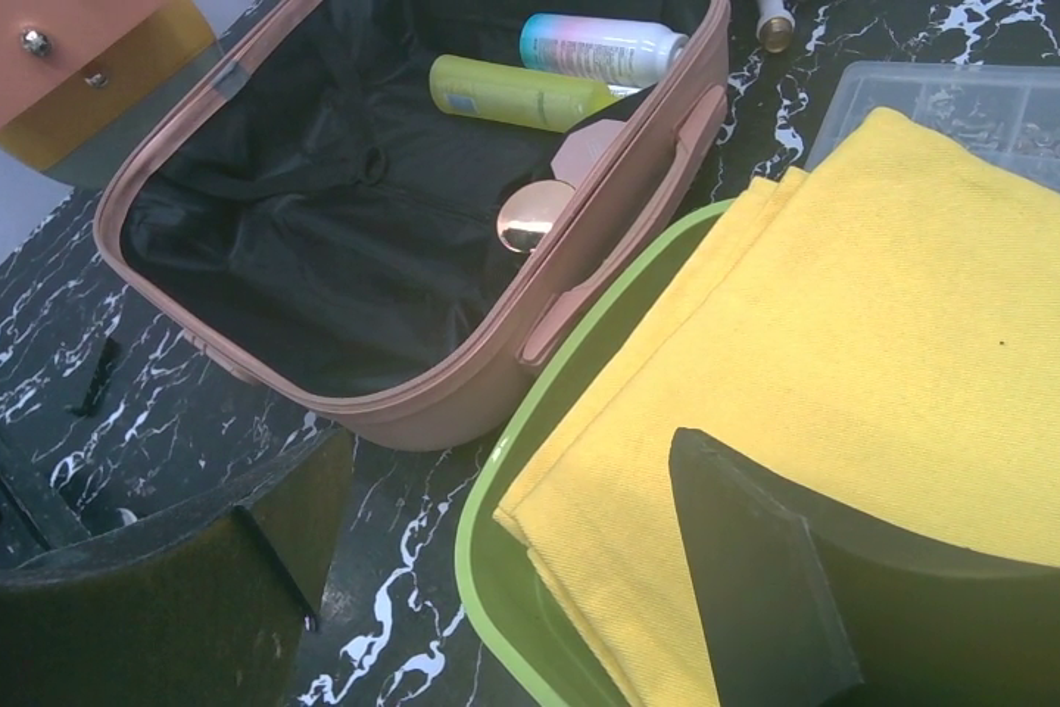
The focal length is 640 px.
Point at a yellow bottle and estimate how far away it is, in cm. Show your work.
Pixel: (492, 92)
Edges: (517, 124), (526, 69)
Apparent size = sqrt((526 - 517)**2 + (124 - 69)**2) = 56 px
Actual size ~ 4.1 cm
Depth = focal length * actual size / apparent size = 640 * 4.1 / 56 = 46.9 cm
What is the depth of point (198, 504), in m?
0.10
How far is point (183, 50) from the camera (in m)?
0.58
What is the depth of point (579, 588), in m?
0.24
